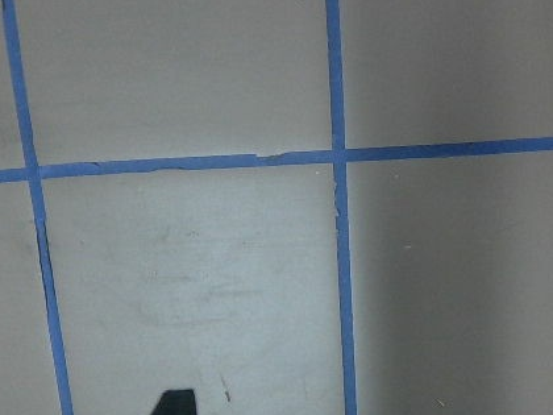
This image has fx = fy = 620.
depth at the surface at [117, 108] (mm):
484
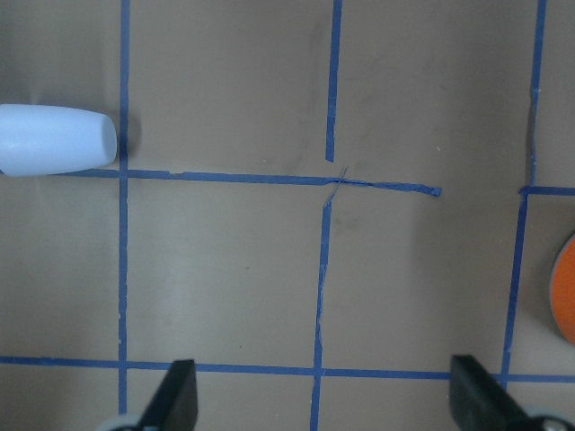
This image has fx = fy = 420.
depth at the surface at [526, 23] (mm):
479
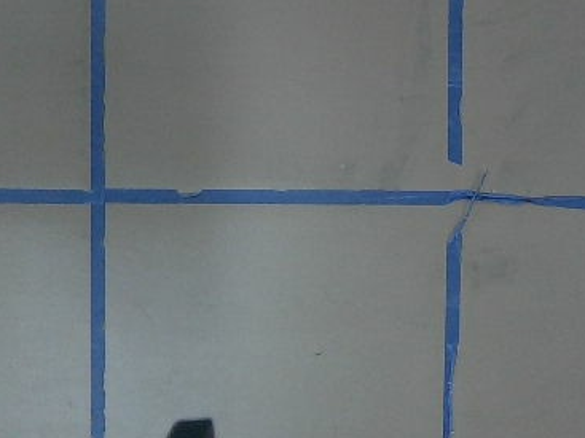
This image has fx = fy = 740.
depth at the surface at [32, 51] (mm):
518
